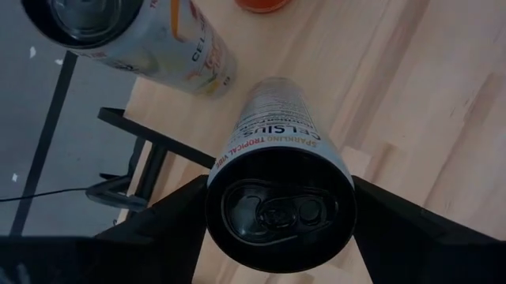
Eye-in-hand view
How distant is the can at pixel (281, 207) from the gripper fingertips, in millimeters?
About 23 millimeters.
